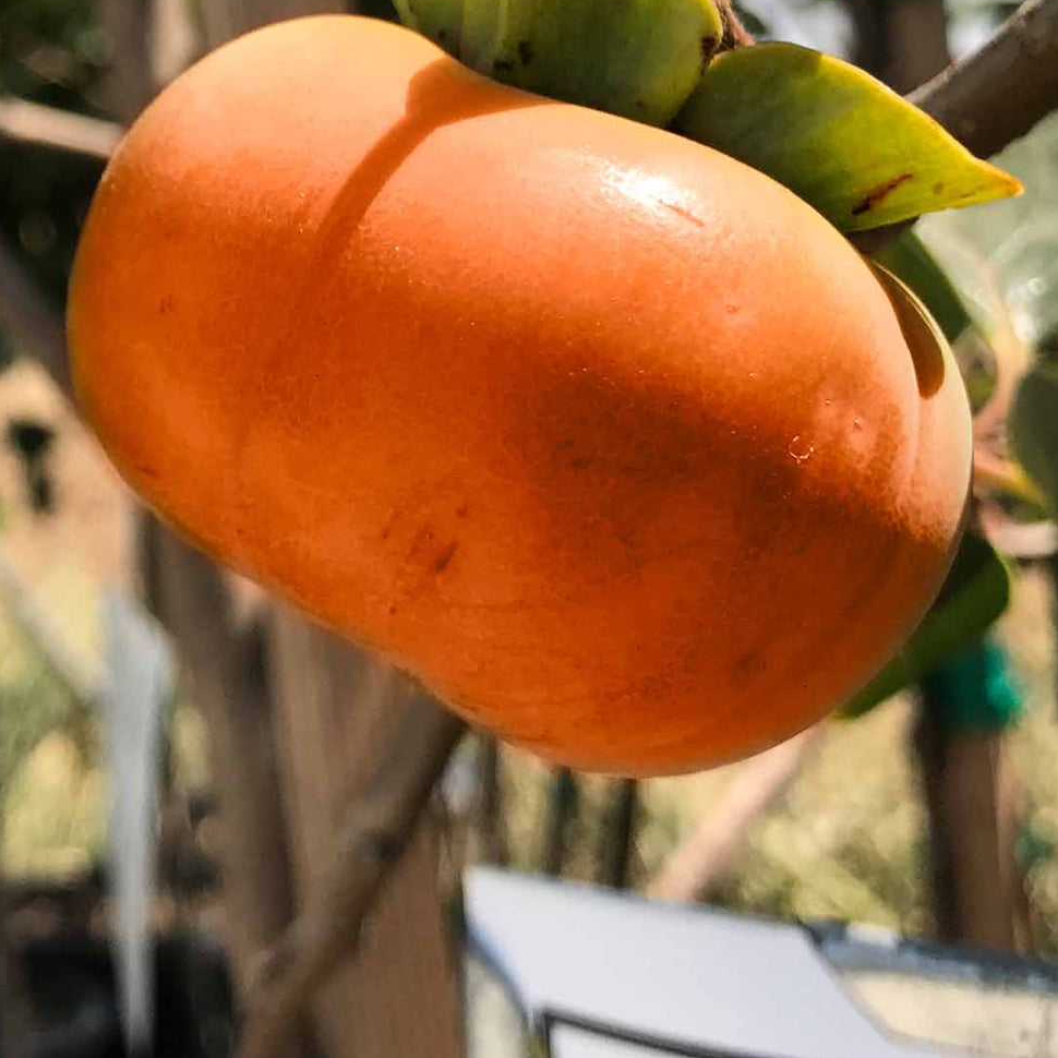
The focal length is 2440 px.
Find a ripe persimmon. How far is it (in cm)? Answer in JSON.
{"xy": [518, 393], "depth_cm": 19.3}
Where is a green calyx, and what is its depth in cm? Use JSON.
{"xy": [663, 56], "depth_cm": 20.9}
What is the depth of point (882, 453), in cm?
20.1
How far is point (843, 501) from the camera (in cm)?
19.9
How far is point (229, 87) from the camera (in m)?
0.207
